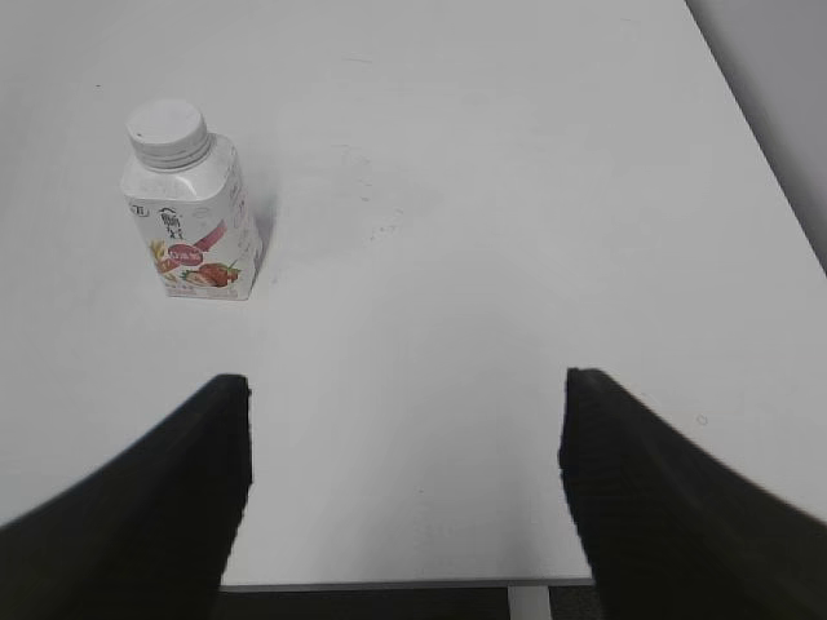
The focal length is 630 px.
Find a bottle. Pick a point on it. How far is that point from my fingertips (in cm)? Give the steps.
Where the fingertips would meet: pixel (410, 419), depth ≈ 12.1 cm
Bottle: pixel (195, 226), depth ≈ 35.9 cm
Ahead = object depth - fingertip depth = 35.9 - 12.1 = 23.8 cm
Right of the fingertips ≈ -12.3 cm
Down from the fingertips ≈ -5.9 cm
Distance = sqrt(ahead^2 + right^2 + down^2) = sqrt(23.8^2 + (-12.3)^2 + (-5.9)^2) = 27.4 cm
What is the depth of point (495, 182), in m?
0.488
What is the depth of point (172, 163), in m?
0.337
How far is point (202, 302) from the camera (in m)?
0.416
